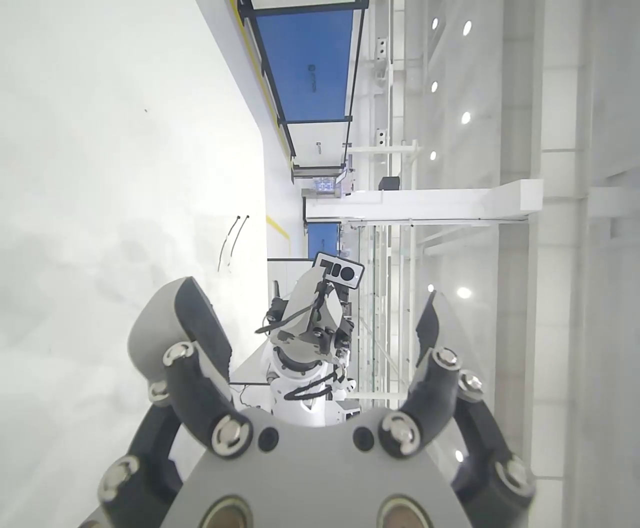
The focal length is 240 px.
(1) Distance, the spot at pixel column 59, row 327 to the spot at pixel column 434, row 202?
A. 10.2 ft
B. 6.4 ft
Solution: A.
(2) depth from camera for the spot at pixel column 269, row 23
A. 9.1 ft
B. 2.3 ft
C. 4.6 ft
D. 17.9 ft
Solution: C.
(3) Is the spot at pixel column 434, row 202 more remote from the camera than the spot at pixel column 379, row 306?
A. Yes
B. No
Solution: B.
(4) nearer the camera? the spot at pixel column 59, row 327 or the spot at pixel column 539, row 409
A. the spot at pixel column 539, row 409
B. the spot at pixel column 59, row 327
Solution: B.
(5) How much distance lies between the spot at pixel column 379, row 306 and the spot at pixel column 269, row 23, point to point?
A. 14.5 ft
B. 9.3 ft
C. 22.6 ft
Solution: A.
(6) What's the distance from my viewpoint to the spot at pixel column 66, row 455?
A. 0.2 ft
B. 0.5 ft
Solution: B.
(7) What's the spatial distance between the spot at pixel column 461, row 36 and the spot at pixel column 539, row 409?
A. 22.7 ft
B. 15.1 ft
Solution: B.
